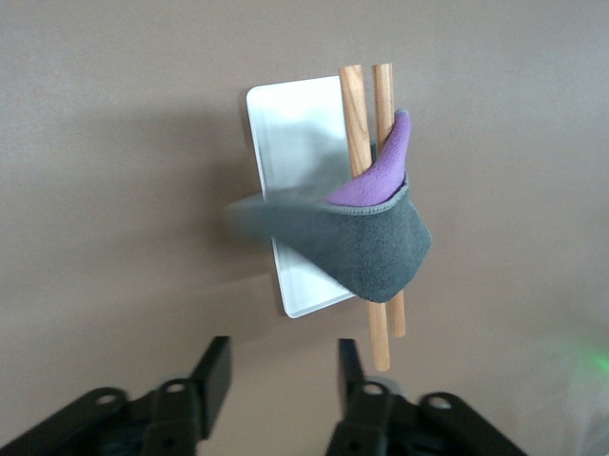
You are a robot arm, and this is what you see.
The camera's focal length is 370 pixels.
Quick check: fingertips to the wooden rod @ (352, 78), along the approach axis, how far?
about 8.3 cm
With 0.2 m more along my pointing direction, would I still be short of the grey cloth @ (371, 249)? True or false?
false
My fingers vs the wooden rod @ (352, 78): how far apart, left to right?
right: 3.9 cm
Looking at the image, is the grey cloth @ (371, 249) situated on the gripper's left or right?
right
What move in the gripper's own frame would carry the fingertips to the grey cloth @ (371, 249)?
right: 5.6 cm, then up: 4.1 cm, then forward: 10.4 cm
